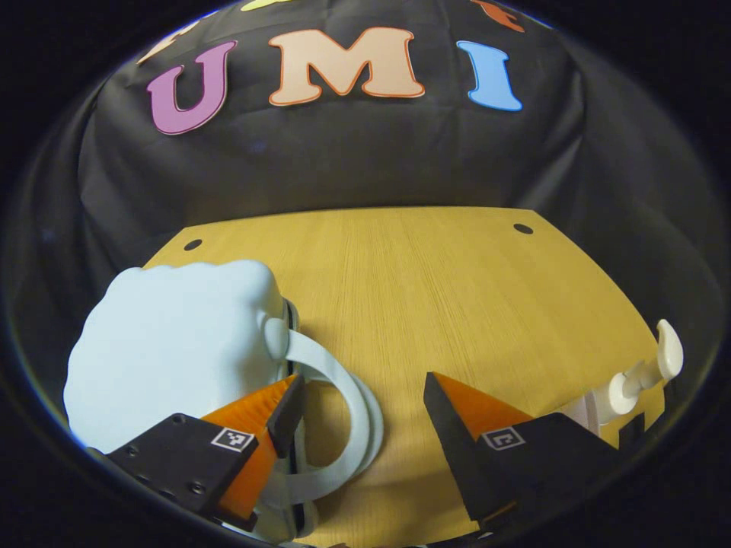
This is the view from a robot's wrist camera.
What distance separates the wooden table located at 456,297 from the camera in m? Approx. 0.344 m.
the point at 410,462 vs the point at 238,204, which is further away The point at 238,204.
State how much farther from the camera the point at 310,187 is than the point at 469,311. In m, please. Approx. 0.244 m.
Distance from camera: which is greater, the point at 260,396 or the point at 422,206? The point at 422,206.
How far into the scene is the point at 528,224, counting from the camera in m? Approx. 0.547 m.
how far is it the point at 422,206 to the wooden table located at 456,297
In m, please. Approx. 0.370 m.
